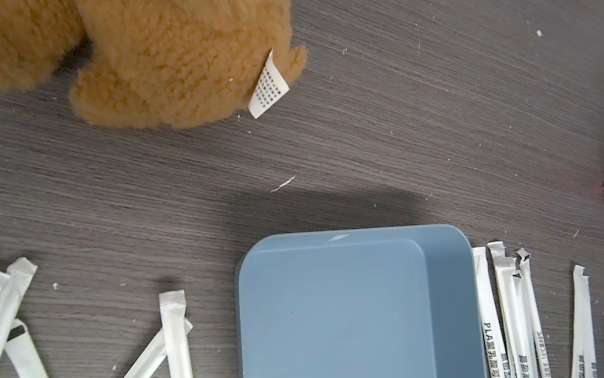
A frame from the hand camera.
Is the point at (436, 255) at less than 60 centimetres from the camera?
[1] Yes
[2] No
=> [1] Yes
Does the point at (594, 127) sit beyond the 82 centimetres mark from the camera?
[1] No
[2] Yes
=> [1] No
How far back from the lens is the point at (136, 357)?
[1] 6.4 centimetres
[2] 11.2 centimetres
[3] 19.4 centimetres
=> [3] 19.4 centimetres
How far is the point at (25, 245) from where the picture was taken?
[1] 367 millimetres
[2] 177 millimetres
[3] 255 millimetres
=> [2] 177 millimetres
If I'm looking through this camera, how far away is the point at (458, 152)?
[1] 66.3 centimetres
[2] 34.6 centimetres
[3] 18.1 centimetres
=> [2] 34.6 centimetres
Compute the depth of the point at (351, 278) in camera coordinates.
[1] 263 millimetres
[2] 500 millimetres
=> [1] 263 millimetres
